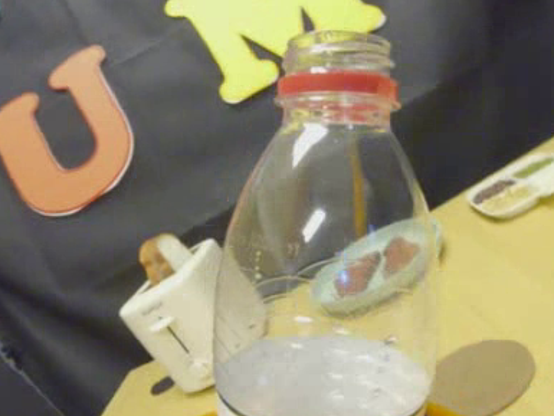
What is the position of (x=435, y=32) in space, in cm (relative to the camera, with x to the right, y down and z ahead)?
(28.6, -37.8, 78.6)

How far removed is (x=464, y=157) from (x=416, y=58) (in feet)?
0.74

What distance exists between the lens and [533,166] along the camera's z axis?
0.67 metres

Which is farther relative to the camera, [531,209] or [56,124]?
[56,124]

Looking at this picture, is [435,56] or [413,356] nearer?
[413,356]

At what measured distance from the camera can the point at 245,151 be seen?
808mm

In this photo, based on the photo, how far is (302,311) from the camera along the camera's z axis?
9.8 cm

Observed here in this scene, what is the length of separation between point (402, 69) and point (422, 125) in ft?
0.40

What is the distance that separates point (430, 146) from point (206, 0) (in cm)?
51.8

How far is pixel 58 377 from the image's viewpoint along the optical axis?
84.2cm

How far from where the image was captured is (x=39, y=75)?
32.24 inches

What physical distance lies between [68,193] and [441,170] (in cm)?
68.2

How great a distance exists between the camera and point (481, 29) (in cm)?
78.6

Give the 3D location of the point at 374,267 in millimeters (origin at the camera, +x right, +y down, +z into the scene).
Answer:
(21, 14, 97)

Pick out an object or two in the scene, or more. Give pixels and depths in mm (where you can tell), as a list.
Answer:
- round brown coaster [481, 376]: 332 mm
- clear plastic bottle [321, 328]
- small oval dish [524, 186]: 619 mm
- white toaster-like box [177, 308]: 531 mm

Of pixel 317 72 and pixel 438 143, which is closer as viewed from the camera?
pixel 317 72

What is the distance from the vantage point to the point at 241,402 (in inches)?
3.96

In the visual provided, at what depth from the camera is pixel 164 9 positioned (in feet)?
2.64
